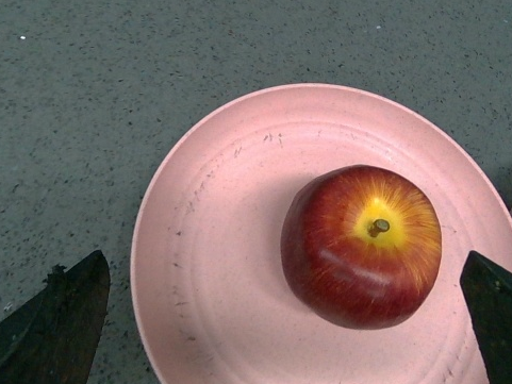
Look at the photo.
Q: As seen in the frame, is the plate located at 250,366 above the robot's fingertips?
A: no
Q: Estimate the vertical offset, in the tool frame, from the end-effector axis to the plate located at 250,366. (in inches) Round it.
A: down by 5 in
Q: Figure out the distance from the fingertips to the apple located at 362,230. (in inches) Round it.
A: 4 in
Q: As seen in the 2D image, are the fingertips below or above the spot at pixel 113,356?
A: above
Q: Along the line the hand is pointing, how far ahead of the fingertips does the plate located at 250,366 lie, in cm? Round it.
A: 7 cm
